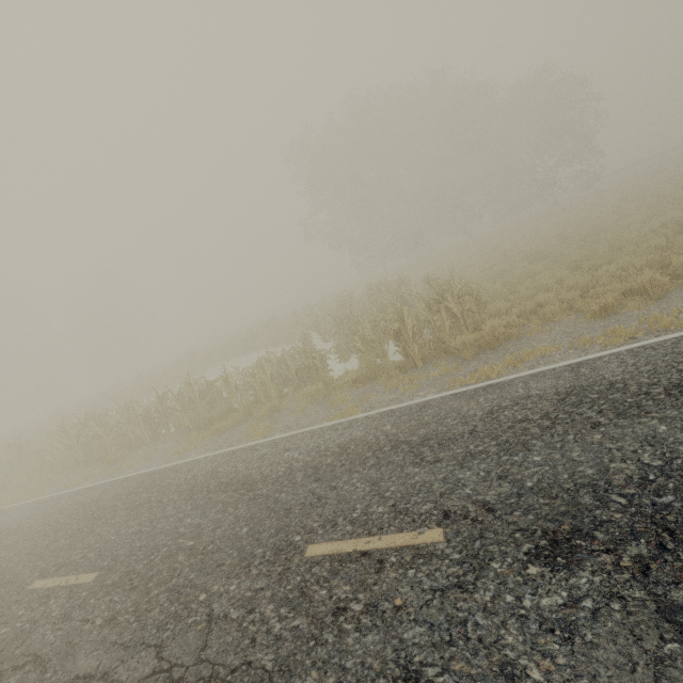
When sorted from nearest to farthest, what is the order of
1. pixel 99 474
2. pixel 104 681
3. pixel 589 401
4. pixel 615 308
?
pixel 104 681 < pixel 589 401 < pixel 615 308 < pixel 99 474

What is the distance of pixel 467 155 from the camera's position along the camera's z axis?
105 feet

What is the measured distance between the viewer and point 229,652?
351cm

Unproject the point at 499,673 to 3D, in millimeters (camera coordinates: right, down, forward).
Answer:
(1167, 2449, 2516)

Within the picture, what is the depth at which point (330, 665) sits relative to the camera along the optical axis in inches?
119

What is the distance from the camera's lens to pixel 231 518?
5.76 metres

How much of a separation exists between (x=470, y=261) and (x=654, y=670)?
69.8 feet

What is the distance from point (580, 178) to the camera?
3078 cm

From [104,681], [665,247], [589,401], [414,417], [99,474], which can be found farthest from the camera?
[99,474]

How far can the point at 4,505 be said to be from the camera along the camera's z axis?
12.2 meters

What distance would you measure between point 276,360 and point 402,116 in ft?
98.2

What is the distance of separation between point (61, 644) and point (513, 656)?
5691 millimetres

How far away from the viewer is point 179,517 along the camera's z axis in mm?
6473

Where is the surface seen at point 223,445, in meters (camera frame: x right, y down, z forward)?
(-3.39, 2.99, 9.82)

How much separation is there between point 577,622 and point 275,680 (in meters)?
2.61

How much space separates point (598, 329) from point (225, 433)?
1029 cm

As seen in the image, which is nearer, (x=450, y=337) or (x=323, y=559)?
(x=323, y=559)

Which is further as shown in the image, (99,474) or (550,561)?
(99,474)

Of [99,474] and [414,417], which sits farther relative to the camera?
[99,474]

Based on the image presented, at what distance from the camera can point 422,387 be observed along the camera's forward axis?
8195mm

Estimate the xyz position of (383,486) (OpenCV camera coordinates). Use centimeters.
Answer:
(61, 211, 498)

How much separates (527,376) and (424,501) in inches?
138

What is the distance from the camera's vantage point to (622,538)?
3.03 meters
